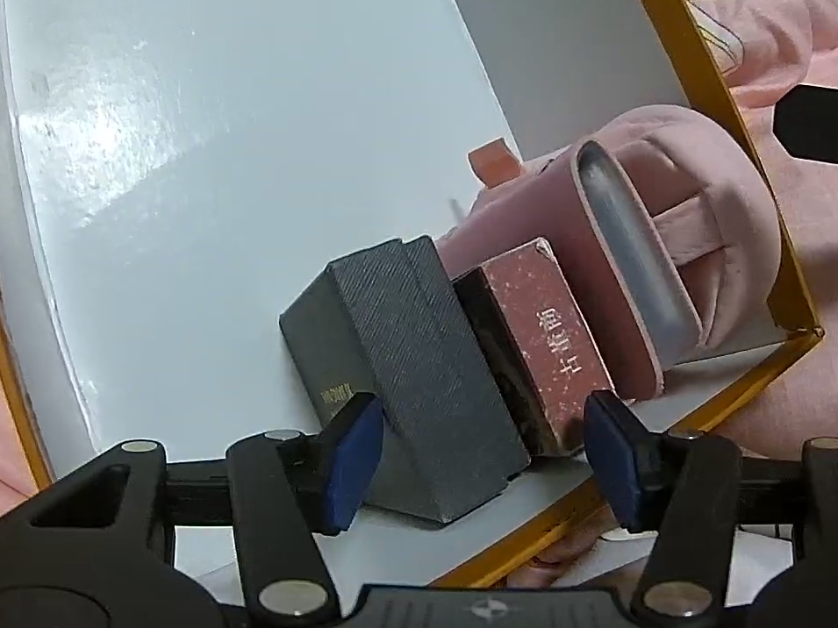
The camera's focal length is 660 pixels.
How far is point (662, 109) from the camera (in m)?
0.20
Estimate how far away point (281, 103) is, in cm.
24.1
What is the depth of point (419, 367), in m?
0.16
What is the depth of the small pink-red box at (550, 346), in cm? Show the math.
Physical span ~ 2.8 cm
Opposite edges: (493, 373), (588, 330)
Span in pixels = sqrt((588 - 493)**2 + (373 - 330)**2) = 104 px
Distance from the camera = focal length * physical span / span in pixels = 660 * 2.8 / 104 = 17.8 cm
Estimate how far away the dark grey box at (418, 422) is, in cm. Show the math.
Physical span ~ 7.3 cm
Opposite edges: (340, 257), (462, 516)
Span in pixels = sqrt((462 - 340)**2 + (516 - 257)**2) = 286 px
Distance from the camera = focal length * physical span / span in pixels = 660 * 7.3 / 286 = 16.8 cm
